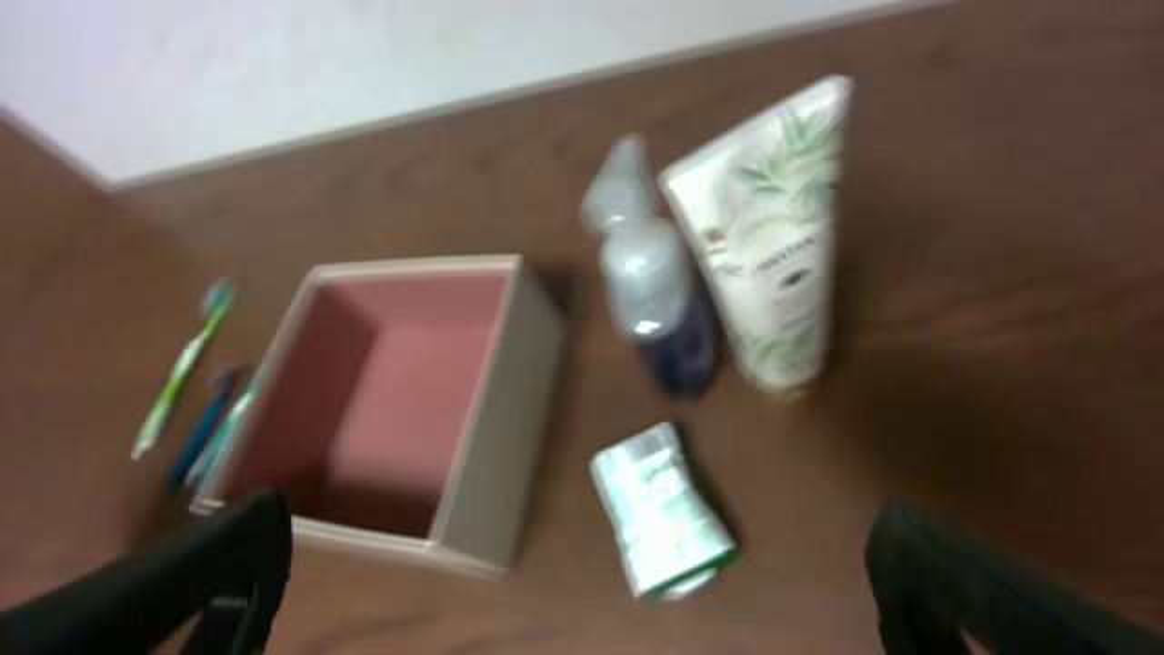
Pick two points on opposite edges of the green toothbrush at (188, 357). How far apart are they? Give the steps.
Actual size ≈ 20.0 cm
Endpoints: (139, 458), (227, 280)
Size in the image = √((227 − 139)² + (458 − 280)²) = 199 px
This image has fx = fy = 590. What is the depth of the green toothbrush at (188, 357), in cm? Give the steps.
Distance from the camera = focal length × actual size ÷ size in the image = 590 × 20.0 ÷ 199 = 59.3 cm
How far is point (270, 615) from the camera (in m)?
0.089
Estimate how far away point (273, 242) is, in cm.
67.0
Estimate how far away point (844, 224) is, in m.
0.420
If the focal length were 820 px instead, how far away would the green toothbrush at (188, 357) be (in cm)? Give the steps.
Distance from the camera = focal length × actual size ÷ size in the image = 820 × 20.0 ÷ 199 = 82.4 cm
